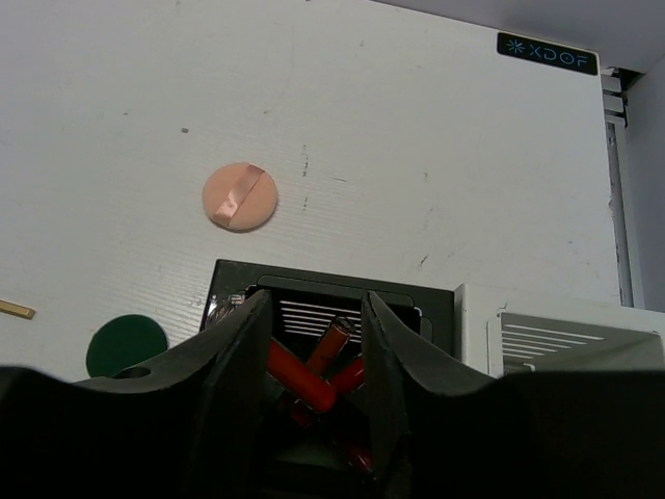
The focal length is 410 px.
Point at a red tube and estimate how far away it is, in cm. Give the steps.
Position in the image: (287, 369)
Endpoints: (288, 389), (306, 368)
Span in the image = √((306 - 288)² + (389 - 368)²) = 28 px
True span ≈ 1.1 cm
Depth = focal length · true span / span in the image = 410 · 1.1 / 28 = 16.1 cm
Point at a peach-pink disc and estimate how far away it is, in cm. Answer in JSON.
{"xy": [257, 207], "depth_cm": 32.2}
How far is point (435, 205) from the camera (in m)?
0.349
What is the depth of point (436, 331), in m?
0.174
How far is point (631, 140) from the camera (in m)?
0.430
